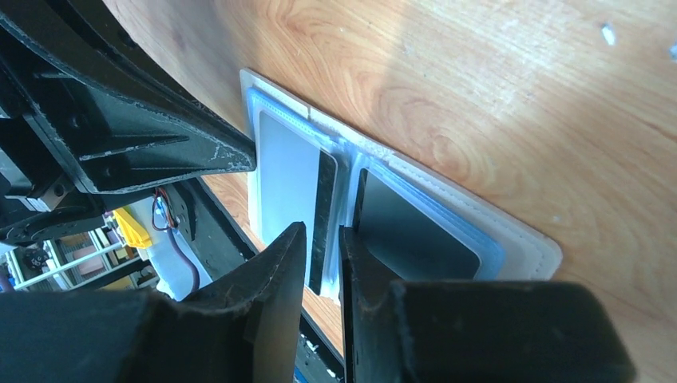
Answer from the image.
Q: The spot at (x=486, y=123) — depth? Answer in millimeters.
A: about 92mm
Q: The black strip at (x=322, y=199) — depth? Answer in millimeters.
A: about 150mm
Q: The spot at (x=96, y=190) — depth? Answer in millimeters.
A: about 170mm
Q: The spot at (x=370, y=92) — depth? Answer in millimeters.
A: about 119mm
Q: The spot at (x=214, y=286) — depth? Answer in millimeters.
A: about 81mm
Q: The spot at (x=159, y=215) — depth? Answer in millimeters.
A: about 455mm
